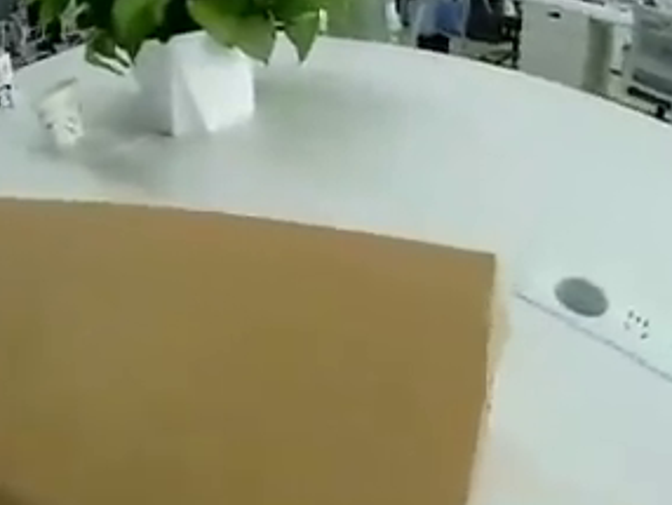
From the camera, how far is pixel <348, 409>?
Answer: 133 mm
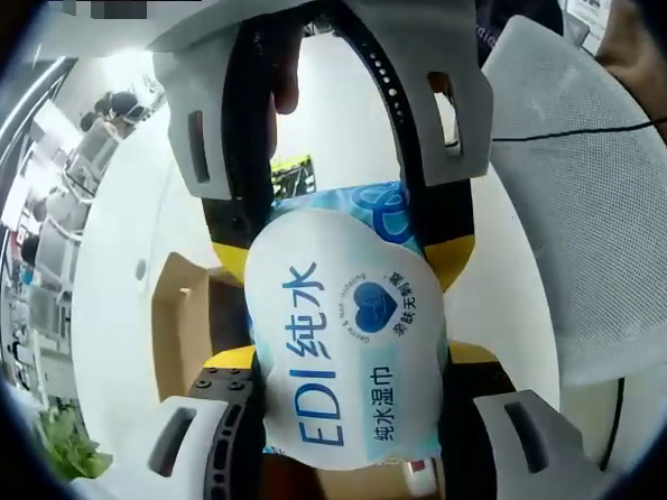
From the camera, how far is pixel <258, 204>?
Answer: 86 mm
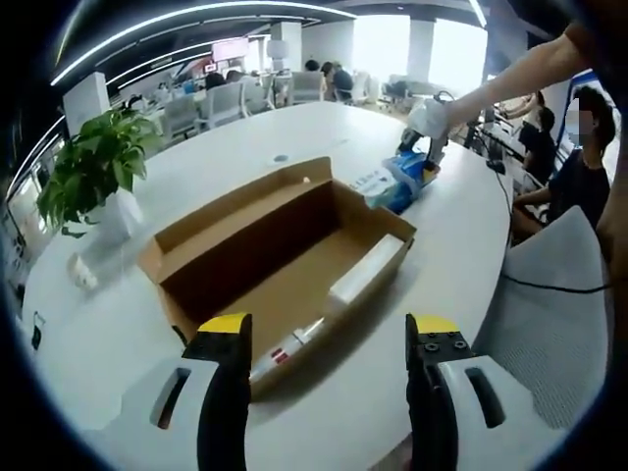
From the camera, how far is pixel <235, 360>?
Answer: 64 mm
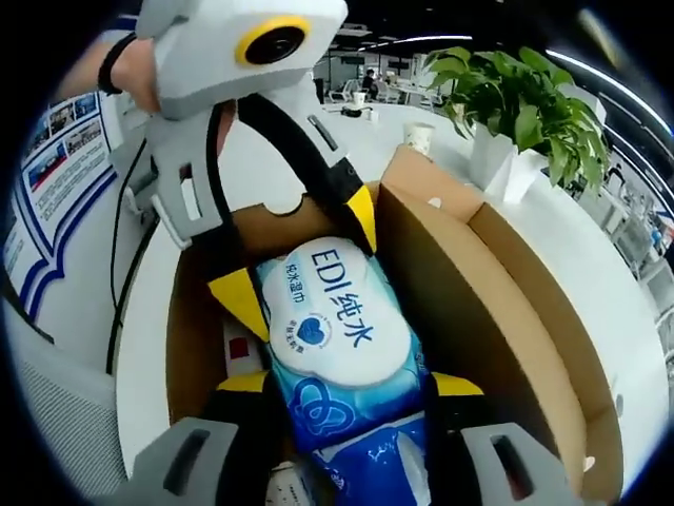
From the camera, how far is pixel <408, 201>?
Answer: 157 mm
